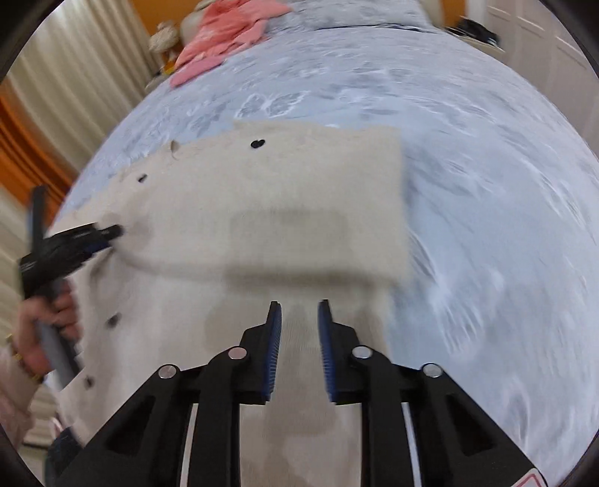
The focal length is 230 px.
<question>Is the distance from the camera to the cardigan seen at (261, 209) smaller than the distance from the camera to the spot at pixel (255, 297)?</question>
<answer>no</answer>
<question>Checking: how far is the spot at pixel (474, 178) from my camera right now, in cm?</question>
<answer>18.8</answer>
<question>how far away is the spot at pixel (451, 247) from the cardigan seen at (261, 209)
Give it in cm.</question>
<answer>16.8</answer>
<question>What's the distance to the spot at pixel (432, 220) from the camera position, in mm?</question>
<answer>179</answer>
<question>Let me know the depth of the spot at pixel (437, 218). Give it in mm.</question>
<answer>179</answer>
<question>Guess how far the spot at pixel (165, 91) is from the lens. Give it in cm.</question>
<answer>69.3</answer>
